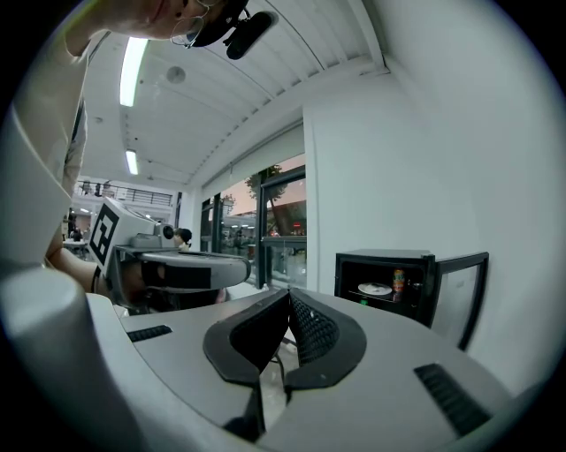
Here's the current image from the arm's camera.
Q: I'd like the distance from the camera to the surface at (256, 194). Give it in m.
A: Maybe 1.90 m.
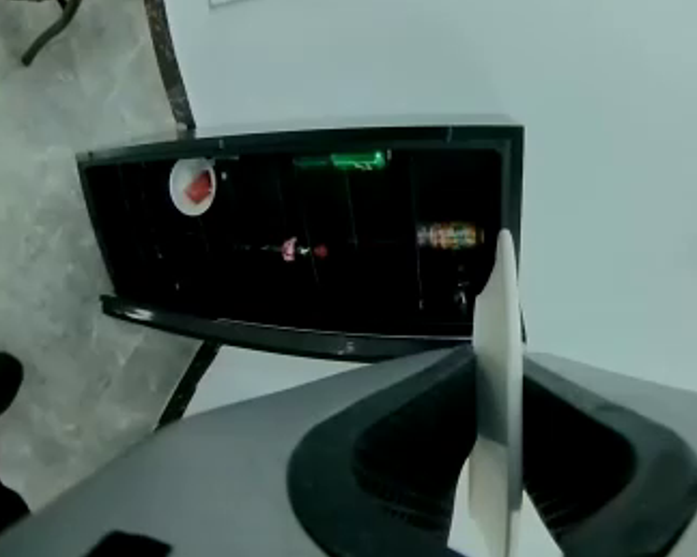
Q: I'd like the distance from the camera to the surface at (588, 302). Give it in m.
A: Maybe 0.91 m.
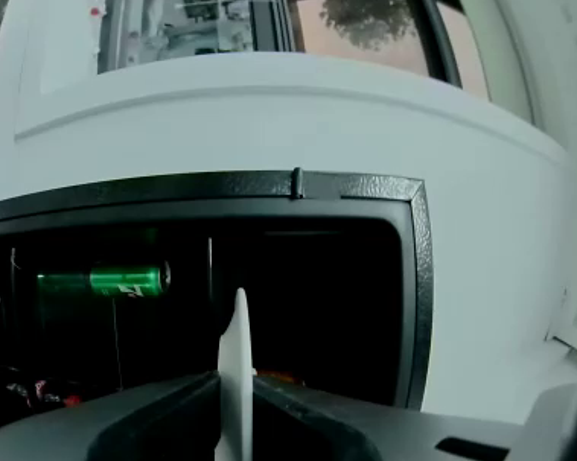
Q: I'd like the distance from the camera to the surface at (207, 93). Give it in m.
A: Maybe 0.47 m.
